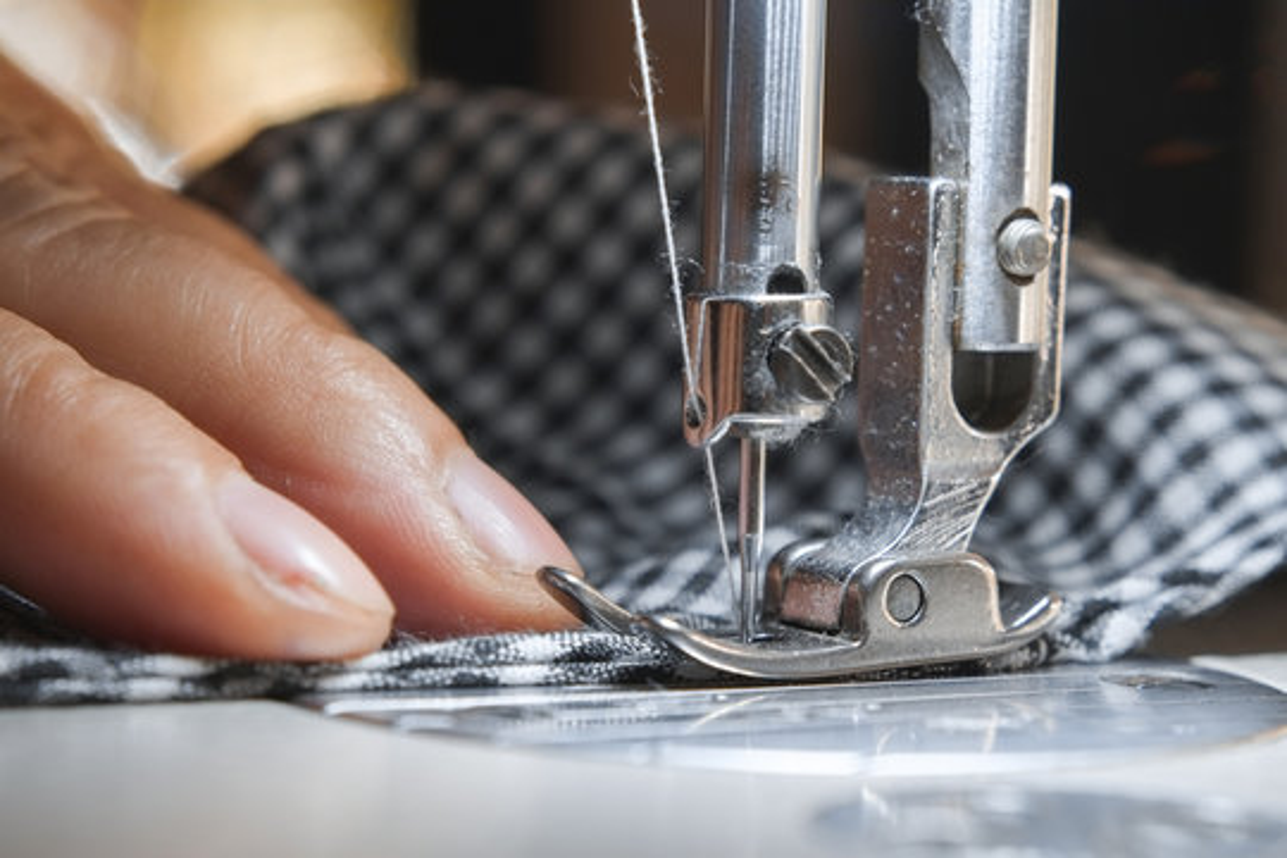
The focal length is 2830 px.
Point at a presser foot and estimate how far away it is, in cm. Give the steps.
Location: (868, 623)
Edges: (568, 608), (1054, 613)
Span in the image = sqrt((1054 - 568)^2 + (613 - 608)^2) = 486 px
Physical span ≈ 3.2 cm
Distance = focal length * physical span / span in the image = 2830 * 3.2 / 486 = 18.6 cm
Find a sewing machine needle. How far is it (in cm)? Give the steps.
Location: (751, 535)
Edges: (749, 642), (751, 439)
Span in the image = sqrt((751 - 749)^2 + (642 - 439)^2) = 203 px
Physical span ≈ 1.3 cm
Distance = focal length * physical span / span in the image = 2830 * 1.3 / 203 = 18.1 cm
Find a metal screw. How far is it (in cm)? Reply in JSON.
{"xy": [811, 363], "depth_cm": 18.3}
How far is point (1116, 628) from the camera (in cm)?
20.3
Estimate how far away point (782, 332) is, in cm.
18.3
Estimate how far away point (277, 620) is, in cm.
17.5
